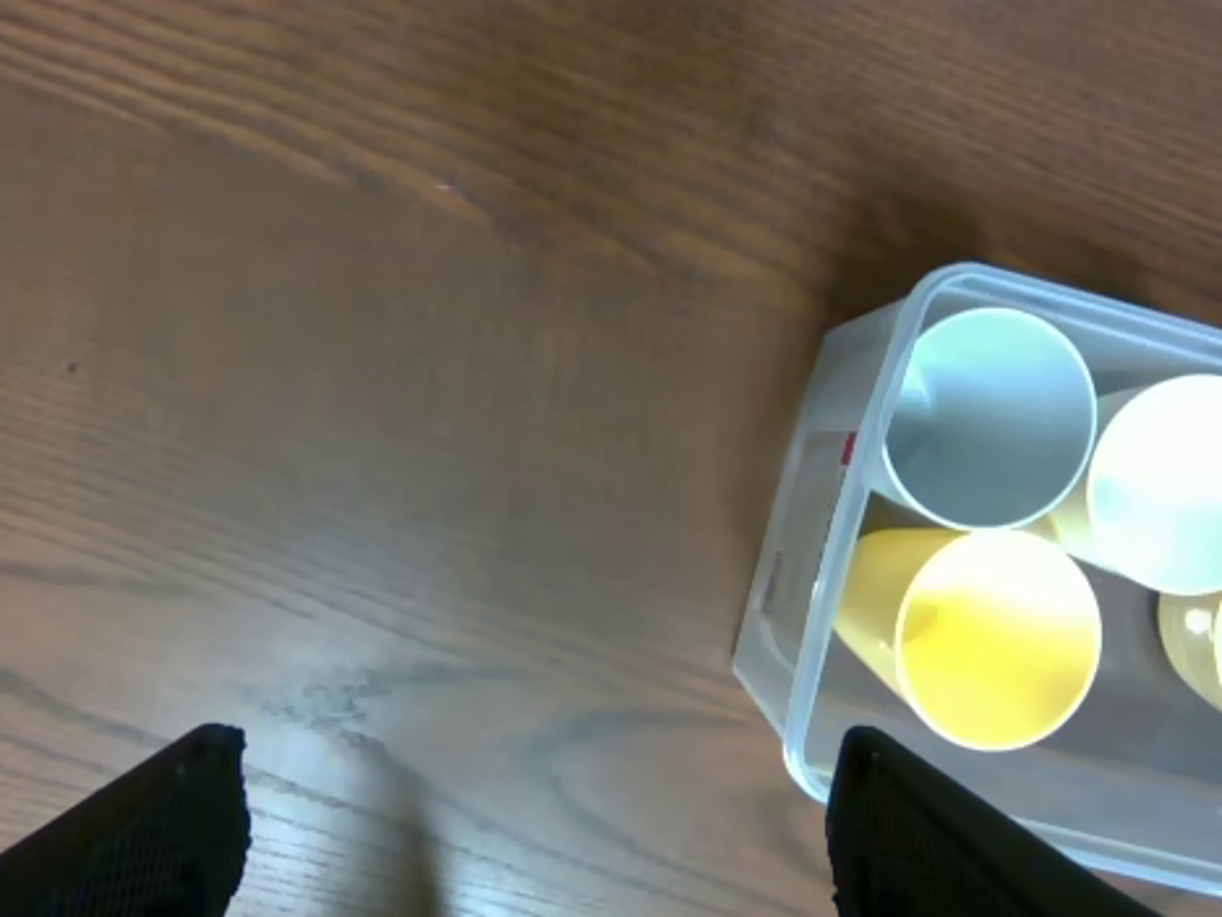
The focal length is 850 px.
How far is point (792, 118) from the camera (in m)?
0.362
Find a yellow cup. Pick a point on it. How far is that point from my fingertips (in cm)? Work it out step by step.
Where the fingertips would meet: pixel (517, 771), depth ≈ 9.5 cm
Yellow cup: pixel (970, 610), depth ≈ 32.1 cm
Ahead = object depth − fingertip depth = 32.1 − 9.5 = 22.6 cm
Right of the fingertips ≈ 17.0 cm
Down from the fingertips ≈ 1.9 cm
Straight-line distance = √(ahead² + right² + down²) = √(22.6² + 17.0² + 1.9²) = 28.3 cm
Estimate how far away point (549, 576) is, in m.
0.368
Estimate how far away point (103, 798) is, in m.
0.075
